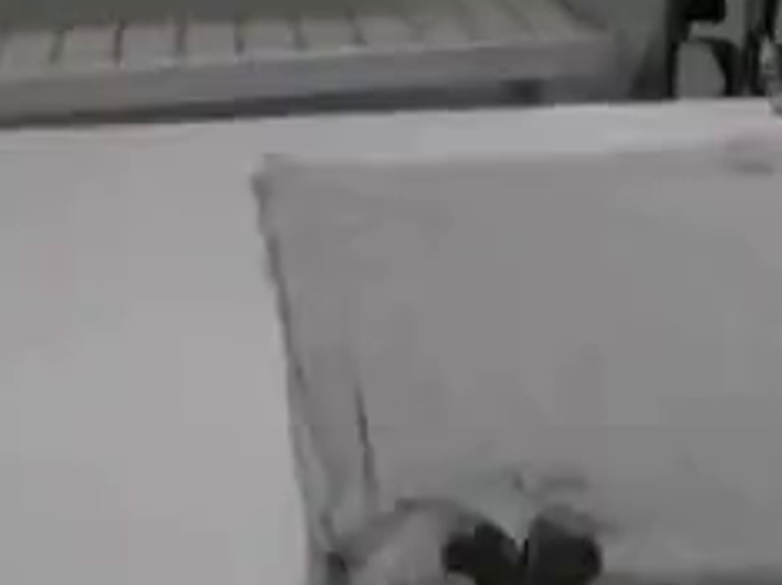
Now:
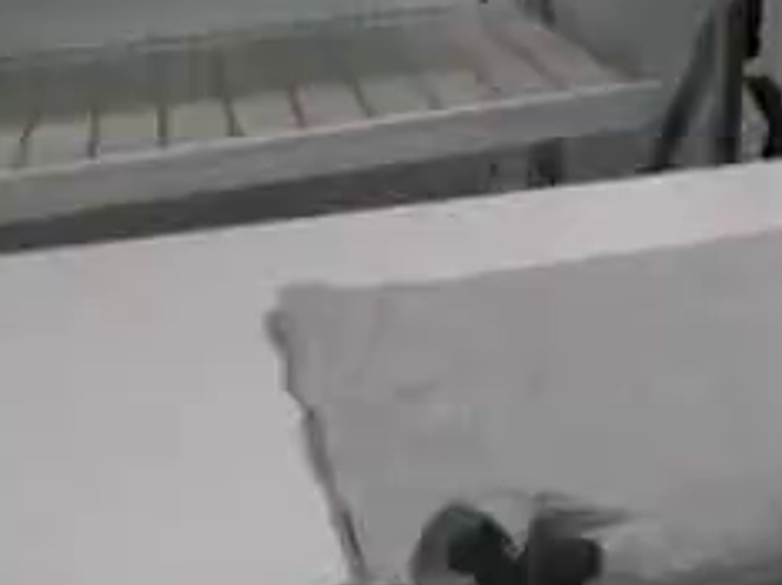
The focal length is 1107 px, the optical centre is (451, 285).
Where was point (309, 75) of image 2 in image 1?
[312, 6]
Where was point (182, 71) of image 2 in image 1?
out of view
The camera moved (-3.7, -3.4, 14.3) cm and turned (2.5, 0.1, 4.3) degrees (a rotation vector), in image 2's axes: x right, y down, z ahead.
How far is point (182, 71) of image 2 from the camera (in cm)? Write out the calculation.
Same point in image 1: out of view, so can't triangulate
Depth ≈ 110.7 cm
